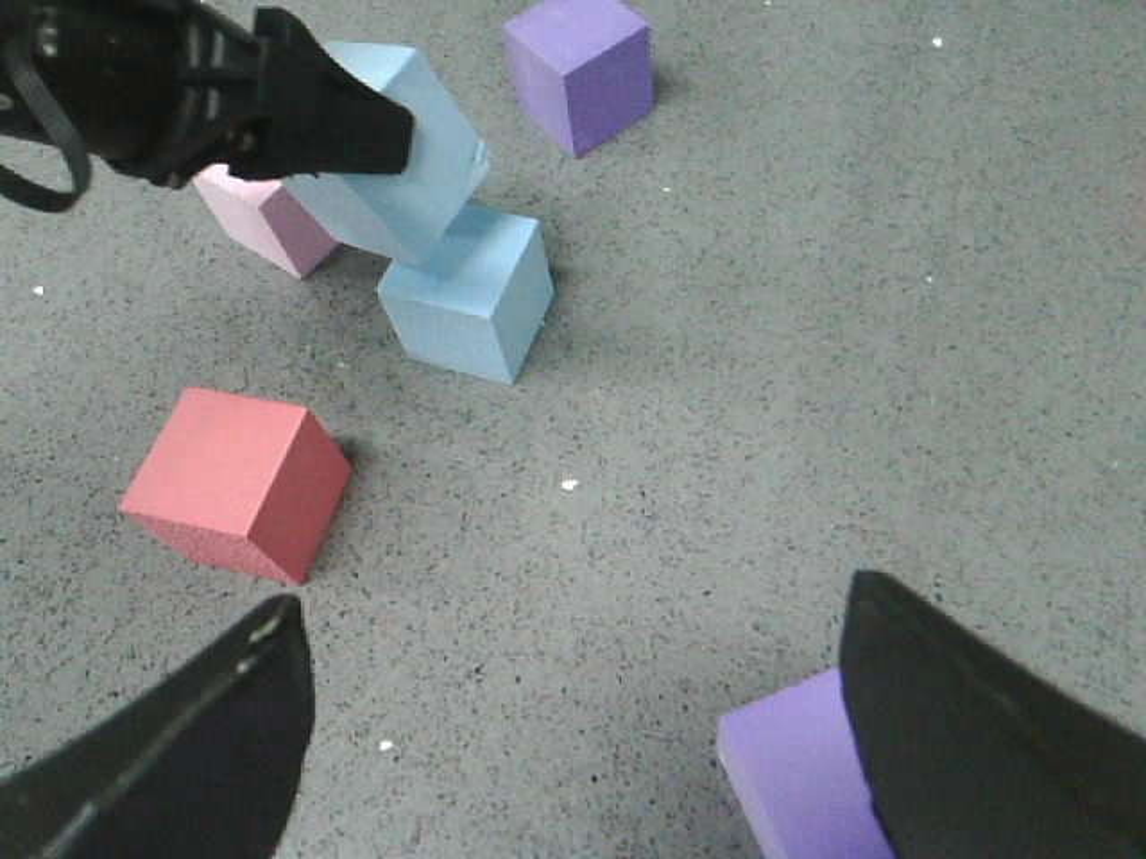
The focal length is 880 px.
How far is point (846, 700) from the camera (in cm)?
11.4
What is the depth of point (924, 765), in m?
0.092
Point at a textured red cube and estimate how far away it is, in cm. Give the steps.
Location: (240, 482)
Endpoints: (155, 444), (330, 518)
Apparent span = sqrt((330 - 155)**2 + (518 - 444)**2) = 190 px
Real span ~ 8.2 cm
Depth = focal length * real span / apparent span = 880 * 8.2 / 190 = 38.0 cm
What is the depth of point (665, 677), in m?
0.366
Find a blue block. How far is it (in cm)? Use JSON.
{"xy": [468, 308], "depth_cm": 39.9}
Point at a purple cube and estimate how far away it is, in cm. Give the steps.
Location: (579, 52)
Endpoints: (514, 80), (650, 75)
Apparent span = sqrt((650 - 514)**2 + (80 - 75)**2) = 136 px
Real span ~ 8.0 cm
Depth = focal length * real span / apparent span = 880 * 8.0 / 136 = 51.8 cm
